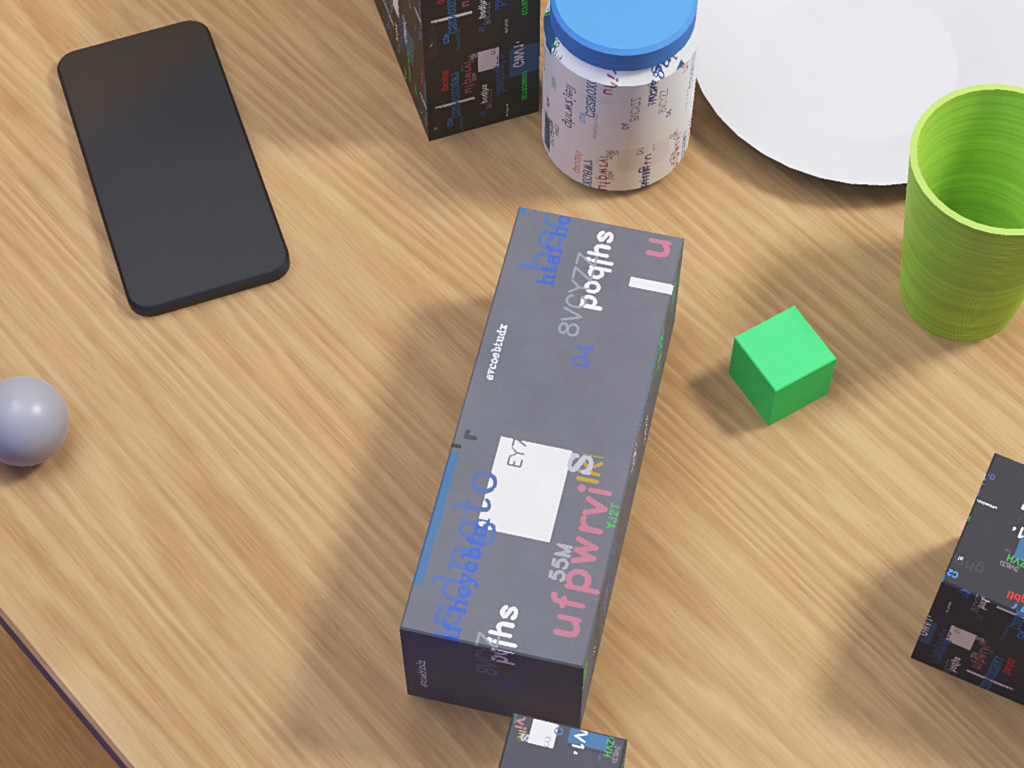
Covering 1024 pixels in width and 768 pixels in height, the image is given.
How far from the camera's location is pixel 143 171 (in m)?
1.011

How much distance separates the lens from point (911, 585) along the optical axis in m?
0.910

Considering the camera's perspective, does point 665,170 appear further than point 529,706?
Yes

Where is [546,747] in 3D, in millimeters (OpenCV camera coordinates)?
(11, 119, 691)

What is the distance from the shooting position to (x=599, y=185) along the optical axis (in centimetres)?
100.5

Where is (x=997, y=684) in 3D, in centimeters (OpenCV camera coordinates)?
(20.1, 12.4, 87.6)

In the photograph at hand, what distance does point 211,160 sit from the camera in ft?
3.326

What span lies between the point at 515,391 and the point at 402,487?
87mm

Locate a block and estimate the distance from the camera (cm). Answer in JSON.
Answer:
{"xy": [781, 365], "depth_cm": 92.8}

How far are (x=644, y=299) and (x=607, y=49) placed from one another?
113 millimetres

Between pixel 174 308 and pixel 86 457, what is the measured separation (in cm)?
8.3

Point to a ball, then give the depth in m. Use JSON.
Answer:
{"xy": [31, 421], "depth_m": 0.911}

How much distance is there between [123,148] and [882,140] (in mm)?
366

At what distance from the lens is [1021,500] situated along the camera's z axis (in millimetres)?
843

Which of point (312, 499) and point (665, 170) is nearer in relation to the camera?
point (312, 499)

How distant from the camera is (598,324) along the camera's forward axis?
0.894 meters

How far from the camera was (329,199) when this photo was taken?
1.012m

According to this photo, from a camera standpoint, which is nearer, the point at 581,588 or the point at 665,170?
the point at 581,588

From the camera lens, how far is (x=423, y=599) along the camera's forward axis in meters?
0.831
